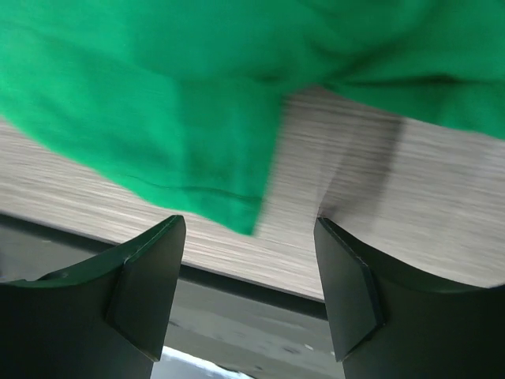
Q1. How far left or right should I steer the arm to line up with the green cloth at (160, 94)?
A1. left 3.8 cm

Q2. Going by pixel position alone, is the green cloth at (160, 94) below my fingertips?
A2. no

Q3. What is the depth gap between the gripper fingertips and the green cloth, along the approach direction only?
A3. 3.5 cm

